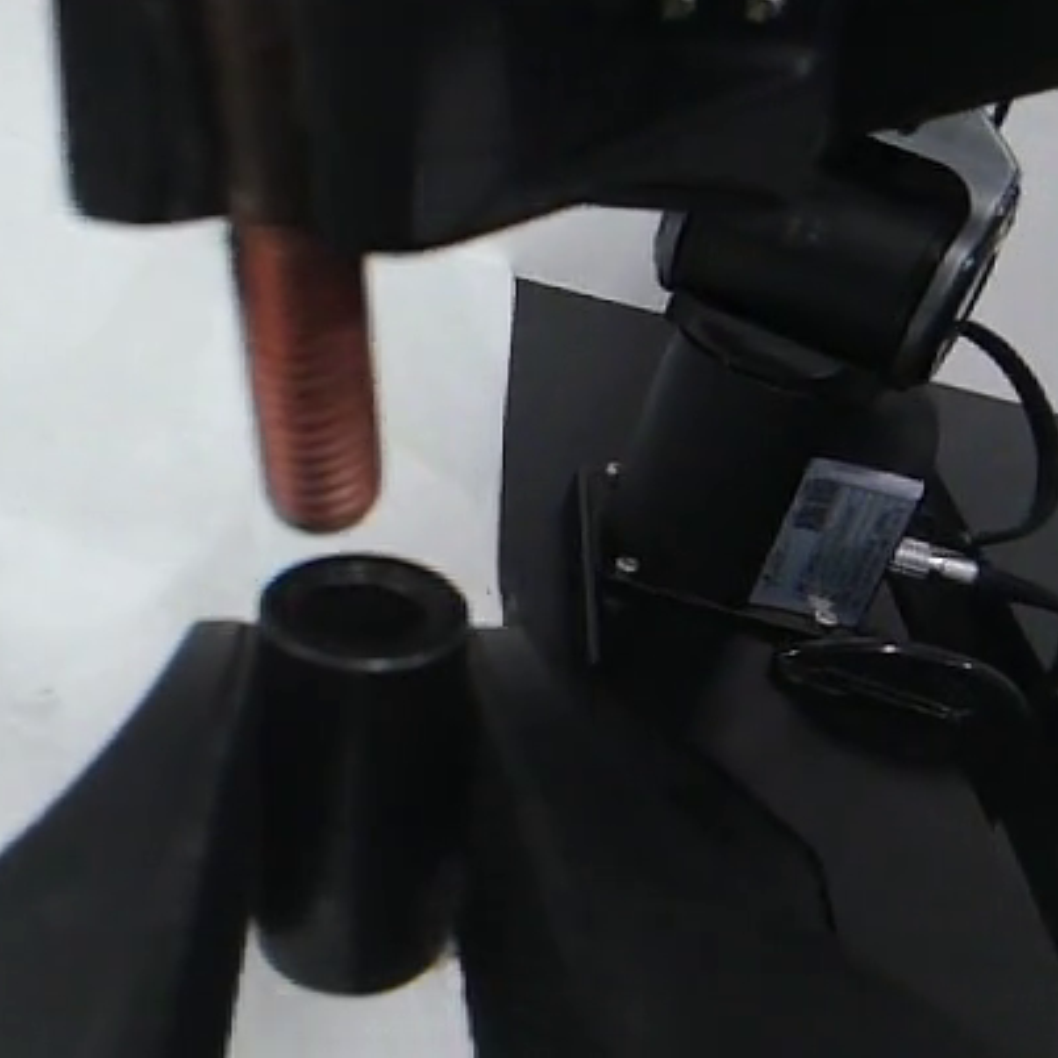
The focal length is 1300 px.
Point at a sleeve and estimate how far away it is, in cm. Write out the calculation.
Position in the image: (359, 746)
Opposite edges: (361, 554), (361, 993)
Size in the image = 993 - 554 = 439 px
Actual size ≈ 3.6 cm
Distance from the camera = focal length * actual size / size in the image = 1300 * 3.6 / 439 = 10.7 cm
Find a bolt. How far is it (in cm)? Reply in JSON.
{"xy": [303, 377], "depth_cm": 8.7}
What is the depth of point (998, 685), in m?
0.433
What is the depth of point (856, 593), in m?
0.458
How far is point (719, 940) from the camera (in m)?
0.070
